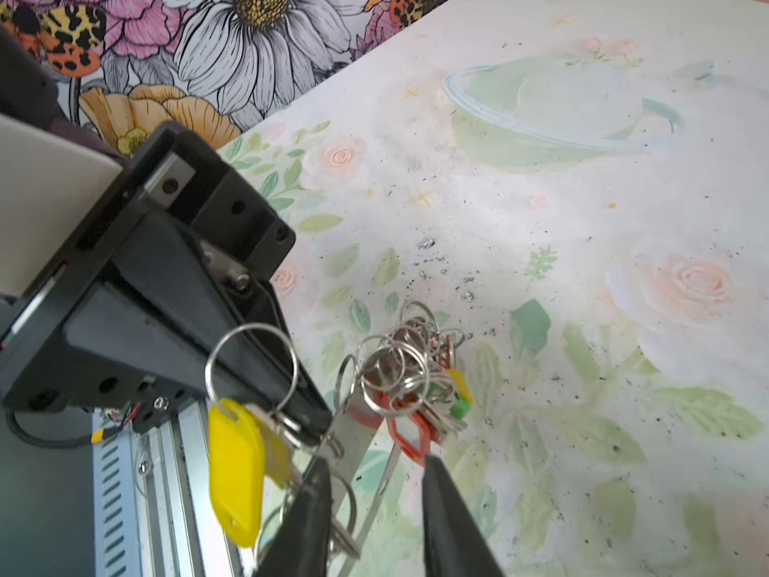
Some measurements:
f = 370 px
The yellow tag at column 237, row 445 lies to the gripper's left.
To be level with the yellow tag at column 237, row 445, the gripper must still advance 0.3 inches.
